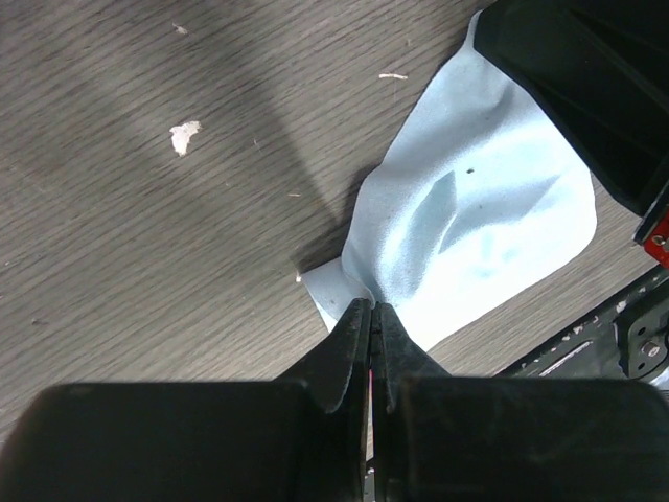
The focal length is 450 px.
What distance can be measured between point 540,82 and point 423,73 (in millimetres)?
37

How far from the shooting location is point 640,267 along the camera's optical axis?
0.240 m

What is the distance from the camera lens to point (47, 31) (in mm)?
110

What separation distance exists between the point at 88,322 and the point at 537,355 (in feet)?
0.727

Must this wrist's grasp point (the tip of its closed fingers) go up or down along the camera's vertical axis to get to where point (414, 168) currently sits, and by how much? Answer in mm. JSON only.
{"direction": "up", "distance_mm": 47}

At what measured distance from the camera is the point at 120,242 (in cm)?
13.9

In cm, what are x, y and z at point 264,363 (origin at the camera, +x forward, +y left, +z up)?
(18.2, 2.7, -4.5)

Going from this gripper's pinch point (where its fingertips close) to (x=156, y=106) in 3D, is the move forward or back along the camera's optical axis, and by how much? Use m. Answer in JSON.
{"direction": "back", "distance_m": 0.025}

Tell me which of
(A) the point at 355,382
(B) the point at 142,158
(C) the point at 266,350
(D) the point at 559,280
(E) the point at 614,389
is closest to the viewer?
(E) the point at 614,389

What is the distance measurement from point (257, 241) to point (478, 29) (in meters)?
0.097

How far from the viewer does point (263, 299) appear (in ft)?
0.546

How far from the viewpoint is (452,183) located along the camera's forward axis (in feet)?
0.529

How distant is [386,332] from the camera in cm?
10.9

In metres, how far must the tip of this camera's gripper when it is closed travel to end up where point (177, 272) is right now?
0.063

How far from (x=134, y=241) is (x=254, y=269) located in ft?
0.126

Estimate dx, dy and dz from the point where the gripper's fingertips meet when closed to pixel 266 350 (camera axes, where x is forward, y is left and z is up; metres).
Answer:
(0.030, 0.038, -0.020)

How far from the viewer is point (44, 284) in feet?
0.455

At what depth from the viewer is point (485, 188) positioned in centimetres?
16.9

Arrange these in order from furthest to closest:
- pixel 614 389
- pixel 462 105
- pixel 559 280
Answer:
pixel 559 280, pixel 462 105, pixel 614 389

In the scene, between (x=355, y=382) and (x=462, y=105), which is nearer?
(x=355, y=382)

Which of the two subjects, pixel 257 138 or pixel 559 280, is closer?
pixel 257 138

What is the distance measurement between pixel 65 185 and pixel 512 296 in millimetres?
185

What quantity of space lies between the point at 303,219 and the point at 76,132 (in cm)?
6.8

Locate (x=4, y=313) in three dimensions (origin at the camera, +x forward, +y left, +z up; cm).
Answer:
(13.9, 9.5, -1.8)

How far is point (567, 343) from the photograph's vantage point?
9.94 inches

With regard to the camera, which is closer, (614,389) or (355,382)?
(614,389)

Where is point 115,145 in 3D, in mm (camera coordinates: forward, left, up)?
(126, 58, 28)
